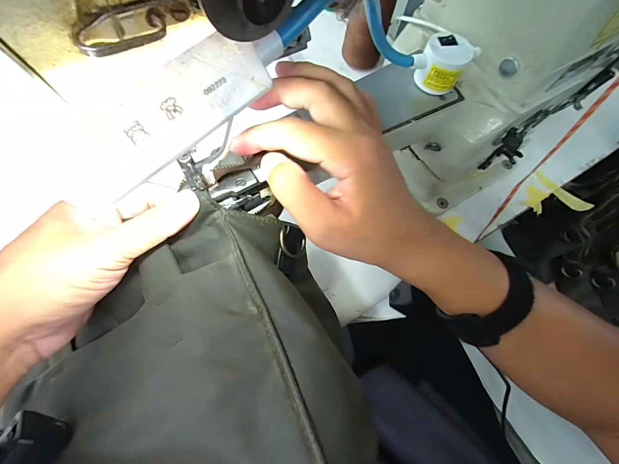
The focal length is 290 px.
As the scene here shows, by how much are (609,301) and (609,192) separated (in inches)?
7.40

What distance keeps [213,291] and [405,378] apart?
0.343 meters

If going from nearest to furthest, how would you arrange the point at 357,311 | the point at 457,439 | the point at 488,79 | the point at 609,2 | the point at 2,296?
the point at 2,296
the point at 609,2
the point at 488,79
the point at 357,311
the point at 457,439

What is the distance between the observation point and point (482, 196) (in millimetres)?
398

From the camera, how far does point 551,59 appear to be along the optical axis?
8.42 inches

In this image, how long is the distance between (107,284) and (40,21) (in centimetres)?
14.0

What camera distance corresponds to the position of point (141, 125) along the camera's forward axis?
9.0 centimetres

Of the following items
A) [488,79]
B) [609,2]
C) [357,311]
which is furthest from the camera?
[357,311]

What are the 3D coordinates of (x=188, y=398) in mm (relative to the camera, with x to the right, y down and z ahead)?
(-67, 91, 162)

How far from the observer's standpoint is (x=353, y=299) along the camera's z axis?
319 mm

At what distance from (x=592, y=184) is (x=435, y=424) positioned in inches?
16.91

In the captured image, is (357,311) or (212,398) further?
(357,311)

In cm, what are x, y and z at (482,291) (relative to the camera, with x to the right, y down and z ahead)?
(12.0, 4.1, 20.4)

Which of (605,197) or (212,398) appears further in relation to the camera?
(605,197)

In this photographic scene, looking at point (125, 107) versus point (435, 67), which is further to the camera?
point (435, 67)

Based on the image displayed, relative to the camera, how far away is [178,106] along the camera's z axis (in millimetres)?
93

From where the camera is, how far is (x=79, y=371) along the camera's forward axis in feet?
0.676

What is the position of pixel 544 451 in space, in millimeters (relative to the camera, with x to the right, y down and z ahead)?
(547, 509, 684)

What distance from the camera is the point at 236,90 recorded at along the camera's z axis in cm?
10.2

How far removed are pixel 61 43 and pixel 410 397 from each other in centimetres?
46.9

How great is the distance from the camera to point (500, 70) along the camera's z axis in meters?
0.246

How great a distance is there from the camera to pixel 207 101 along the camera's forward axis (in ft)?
0.320

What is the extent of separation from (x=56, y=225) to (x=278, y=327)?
14.5 centimetres
